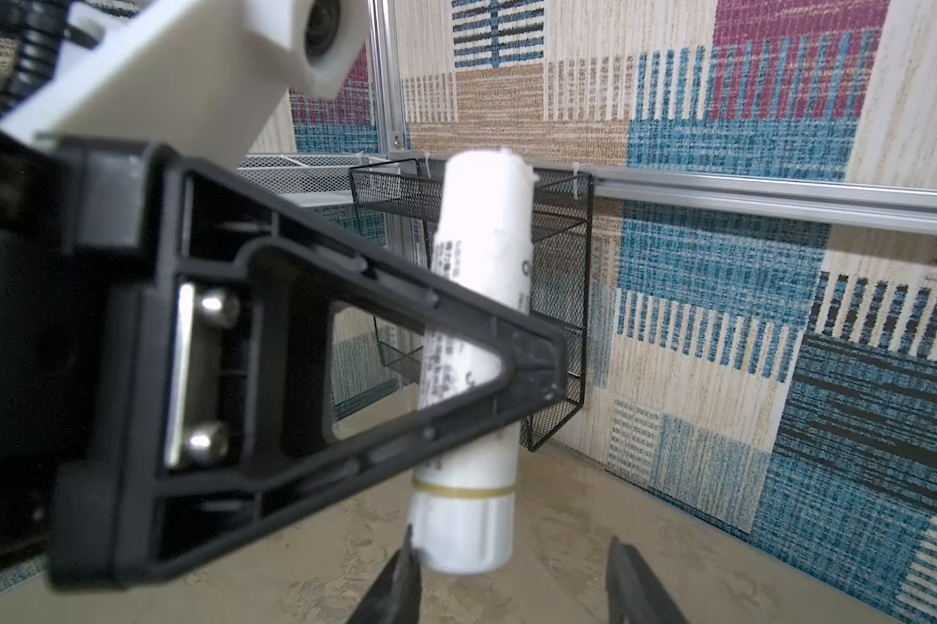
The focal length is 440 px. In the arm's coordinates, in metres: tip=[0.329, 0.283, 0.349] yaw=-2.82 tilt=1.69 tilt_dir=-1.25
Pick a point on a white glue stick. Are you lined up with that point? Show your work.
White glue stick: pixel (476, 356)
Where the gripper would land if lowered straight down: (510, 576)
Error right in the picture: about -0.009 m
Error up in the picture: about 0.018 m
Picture right, in the arm's axes = (cos(yaw), sin(yaw)) = (cos(-2.82), sin(-2.82)) = (-0.949, -0.316)
Picture up, in the arm's axes = (-sin(yaw), cos(yaw)) = (0.316, -0.949)
Move = error right * picture right + error up * picture up = -0.009 * (-0.949, -0.316) + 0.018 * (0.316, -0.949) = (0.014, -0.014) m
Target = tip + move = (0.329, 0.283) + (0.014, -0.014) = (0.343, 0.269) m
Distance to move = sqrt(0.014^2 + (-0.014)^2) = 0.01980 m
Lined up (within 0.02 m)? 0.01980 < 0.02, so yes
